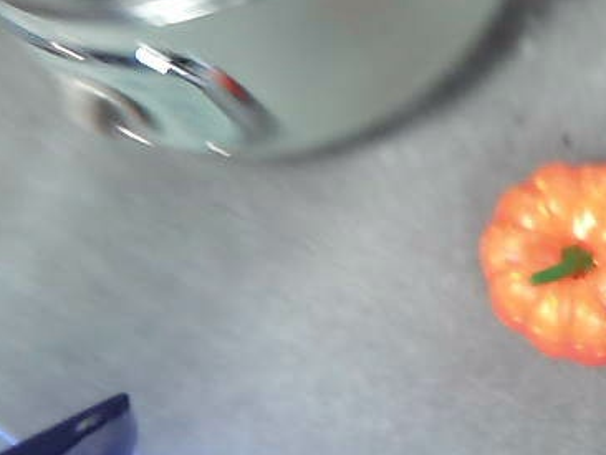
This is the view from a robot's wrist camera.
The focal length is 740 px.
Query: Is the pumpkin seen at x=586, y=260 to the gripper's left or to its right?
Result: Right.
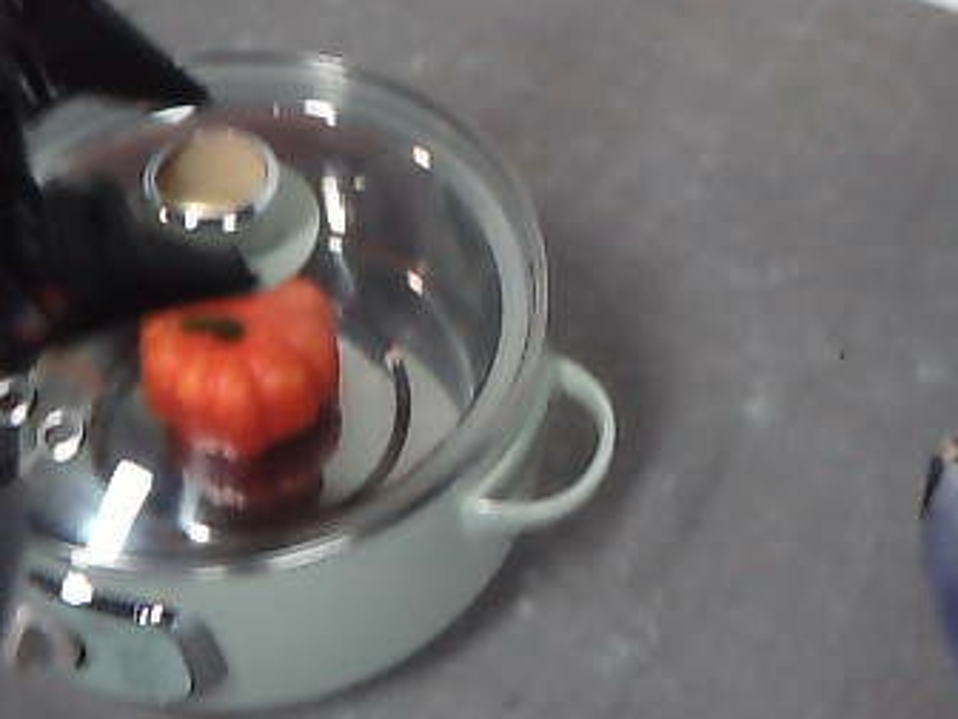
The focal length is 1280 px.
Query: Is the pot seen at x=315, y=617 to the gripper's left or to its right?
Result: Left.
